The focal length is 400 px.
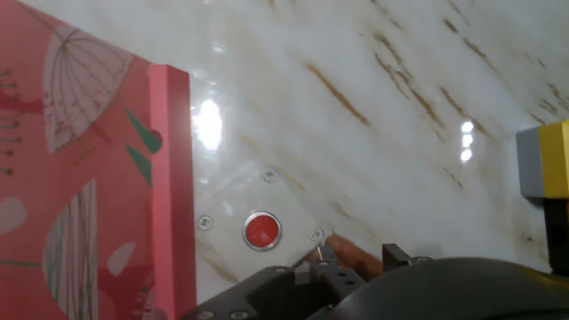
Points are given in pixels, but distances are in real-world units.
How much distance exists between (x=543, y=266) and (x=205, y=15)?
428 millimetres

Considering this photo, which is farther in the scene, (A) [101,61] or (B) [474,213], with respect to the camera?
(B) [474,213]

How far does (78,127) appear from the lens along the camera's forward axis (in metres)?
0.279

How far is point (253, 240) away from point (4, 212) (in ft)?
0.677

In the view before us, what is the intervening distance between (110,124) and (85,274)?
0.361 feet

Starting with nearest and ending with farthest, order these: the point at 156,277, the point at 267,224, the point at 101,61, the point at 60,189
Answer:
the point at 60,189 < the point at 101,61 < the point at 156,277 < the point at 267,224

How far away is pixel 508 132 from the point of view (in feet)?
1.390

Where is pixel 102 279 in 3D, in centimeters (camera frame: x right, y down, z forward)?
(-13.5, 8.5, 29.2)

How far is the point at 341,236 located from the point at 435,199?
103 millimetres

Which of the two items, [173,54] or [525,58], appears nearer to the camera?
[173,54]

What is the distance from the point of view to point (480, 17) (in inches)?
16.89

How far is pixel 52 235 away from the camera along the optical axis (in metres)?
0.254

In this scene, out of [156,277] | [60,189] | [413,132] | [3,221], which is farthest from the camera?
[413,132]

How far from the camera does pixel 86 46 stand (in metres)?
0.291

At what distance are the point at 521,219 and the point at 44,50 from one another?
17.58 inches

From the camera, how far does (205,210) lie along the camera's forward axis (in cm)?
38.2

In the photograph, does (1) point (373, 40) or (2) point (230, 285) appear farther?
(1) point (373, 40)

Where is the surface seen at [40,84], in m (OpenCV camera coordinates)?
(-0.156, -0.048, 0.251)

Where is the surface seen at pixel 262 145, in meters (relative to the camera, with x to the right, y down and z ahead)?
(-0.027, -0.016, 0.393)

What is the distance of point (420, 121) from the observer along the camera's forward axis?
16.26 inches

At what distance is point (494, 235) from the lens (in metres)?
0.413

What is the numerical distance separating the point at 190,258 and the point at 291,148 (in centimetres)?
14.0

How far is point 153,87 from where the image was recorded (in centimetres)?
35.6
